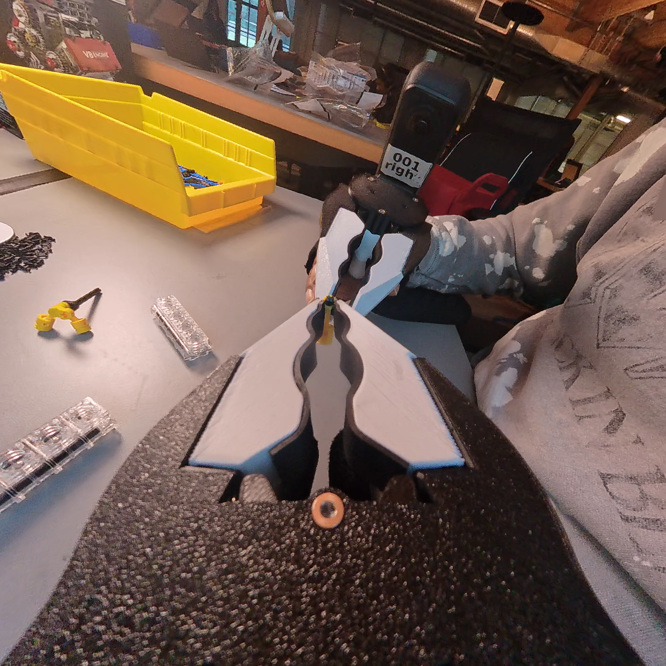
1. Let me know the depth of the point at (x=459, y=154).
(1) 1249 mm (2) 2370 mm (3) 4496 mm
1
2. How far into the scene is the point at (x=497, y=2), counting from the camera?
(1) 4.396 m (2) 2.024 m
1
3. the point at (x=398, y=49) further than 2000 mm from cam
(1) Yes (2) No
1
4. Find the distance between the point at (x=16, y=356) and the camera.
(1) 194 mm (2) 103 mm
1
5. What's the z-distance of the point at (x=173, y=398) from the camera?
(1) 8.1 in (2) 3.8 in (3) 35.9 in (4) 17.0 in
1
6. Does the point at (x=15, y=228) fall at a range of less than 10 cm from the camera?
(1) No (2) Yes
1
